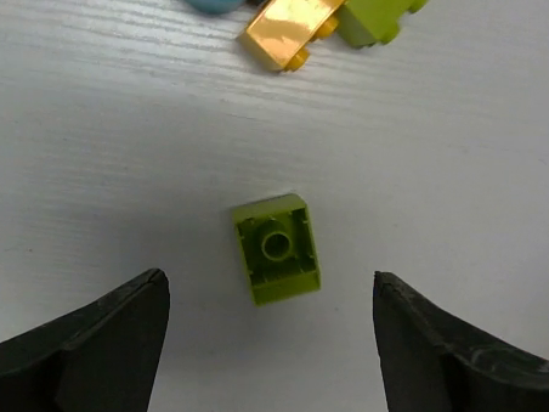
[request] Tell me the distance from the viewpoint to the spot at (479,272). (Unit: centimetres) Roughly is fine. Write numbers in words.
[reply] Twenty-five centimetres
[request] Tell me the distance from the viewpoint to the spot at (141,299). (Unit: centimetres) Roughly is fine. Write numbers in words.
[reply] Twelve centimetres
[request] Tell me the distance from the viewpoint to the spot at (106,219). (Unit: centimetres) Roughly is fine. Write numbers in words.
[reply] Twenty-one centimetres
